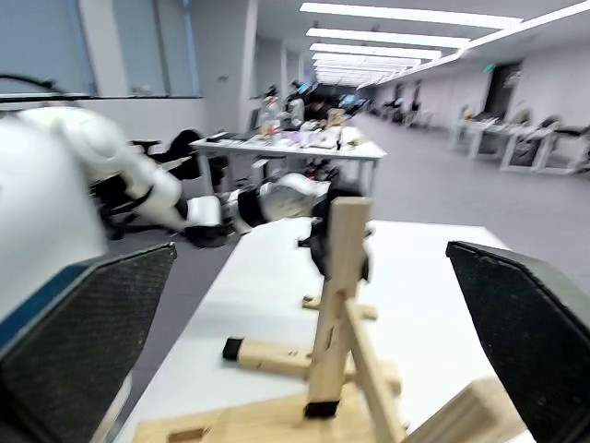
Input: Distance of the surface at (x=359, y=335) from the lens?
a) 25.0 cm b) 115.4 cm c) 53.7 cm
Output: a
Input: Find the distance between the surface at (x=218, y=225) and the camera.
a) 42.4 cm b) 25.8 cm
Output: a
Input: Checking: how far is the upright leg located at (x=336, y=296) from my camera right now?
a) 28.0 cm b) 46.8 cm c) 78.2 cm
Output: a
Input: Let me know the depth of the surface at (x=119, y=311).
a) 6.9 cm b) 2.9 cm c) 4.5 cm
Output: a
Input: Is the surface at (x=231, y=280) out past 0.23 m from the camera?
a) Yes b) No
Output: a
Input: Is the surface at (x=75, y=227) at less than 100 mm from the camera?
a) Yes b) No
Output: b
